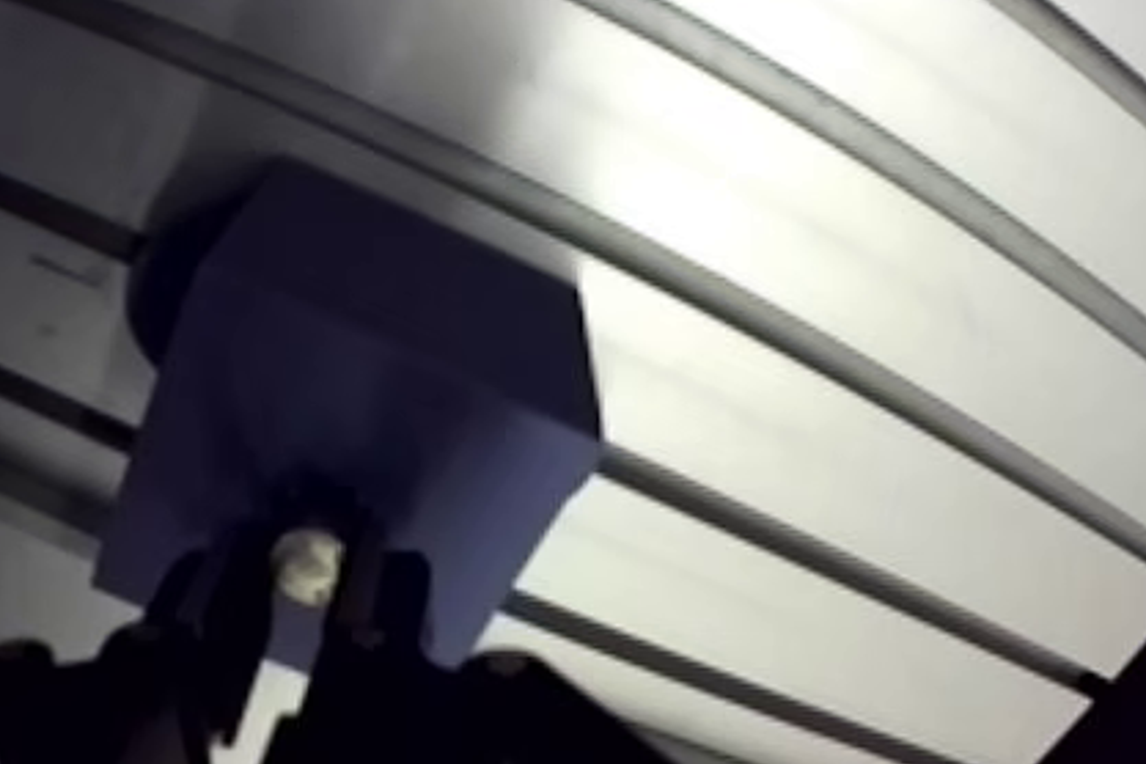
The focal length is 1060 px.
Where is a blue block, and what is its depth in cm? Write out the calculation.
Location: (377, 369)
Endpoints: (155, 369), (597, 458)
Size in the image = √((597 - 155)² + (458 - 369)²) = 451 px
Physical size ≈ 7.8 cm
Depth = focal length · physical size / size in the image = 1060 · 7.8 / 451 = 18.3 cm
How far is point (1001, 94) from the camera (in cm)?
21.5
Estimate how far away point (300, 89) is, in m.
0.22
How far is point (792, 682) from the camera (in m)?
0.30
